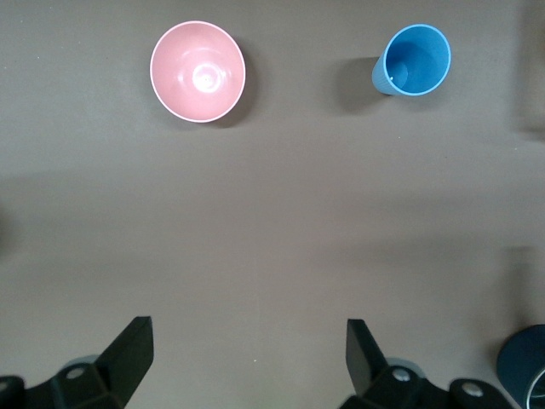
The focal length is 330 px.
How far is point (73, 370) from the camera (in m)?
0.11
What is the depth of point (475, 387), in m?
0.10
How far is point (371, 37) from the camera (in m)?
0.50
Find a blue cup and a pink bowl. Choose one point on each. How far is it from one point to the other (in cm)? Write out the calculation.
Blue cup: at (413, 64), depth: about 47.9 cm
Pink bowl: at (197, 70), depth: about 50.1 cm
Offset across the image: about 32.0 cm
Depth offset = 50.1 - 47.9 = 2.2 cm
Total distance = sqrt(offset across the image^2 + depth offset^2) = sqrt(32.0^2 + 2.2^2) = 32.1 cm
